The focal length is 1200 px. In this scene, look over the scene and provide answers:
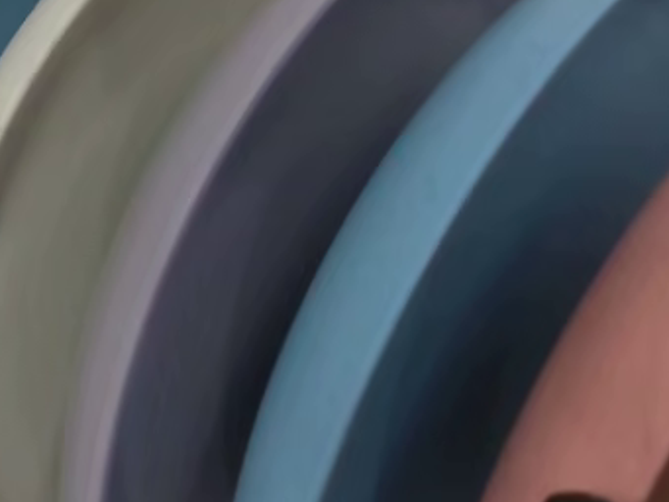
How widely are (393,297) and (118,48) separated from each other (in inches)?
3.43

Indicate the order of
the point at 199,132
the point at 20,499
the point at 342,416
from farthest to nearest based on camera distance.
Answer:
1. the point at 20,499
2. the point at 199,132
3. the point at 342,416

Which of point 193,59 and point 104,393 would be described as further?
point 193,59

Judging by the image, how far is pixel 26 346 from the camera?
22.0 centimetres

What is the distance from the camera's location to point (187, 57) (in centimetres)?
23.2

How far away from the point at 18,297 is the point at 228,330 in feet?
0.139

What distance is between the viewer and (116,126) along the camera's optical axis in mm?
223

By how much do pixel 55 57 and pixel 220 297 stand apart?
0.051m

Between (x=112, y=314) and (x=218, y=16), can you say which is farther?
(x=218, y=16)

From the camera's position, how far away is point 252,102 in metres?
0.187

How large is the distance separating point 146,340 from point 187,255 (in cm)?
1.5

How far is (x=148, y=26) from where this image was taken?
0.222 m

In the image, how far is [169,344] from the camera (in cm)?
18.9

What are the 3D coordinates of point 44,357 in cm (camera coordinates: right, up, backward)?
(-5.4, -2.0, -22.4)

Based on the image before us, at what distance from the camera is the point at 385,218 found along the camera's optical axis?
166 millimetres

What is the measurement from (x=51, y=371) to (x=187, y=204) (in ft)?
0.198

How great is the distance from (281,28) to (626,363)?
8.2 cm

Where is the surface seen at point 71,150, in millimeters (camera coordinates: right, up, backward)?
(-47, 18, -216)

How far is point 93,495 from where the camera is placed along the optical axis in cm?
18.5

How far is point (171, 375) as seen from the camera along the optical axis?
19.2 cm

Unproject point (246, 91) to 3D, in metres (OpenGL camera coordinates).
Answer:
(-0.014, 0.025, -0.188)

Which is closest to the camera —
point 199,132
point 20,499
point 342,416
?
point 342,416
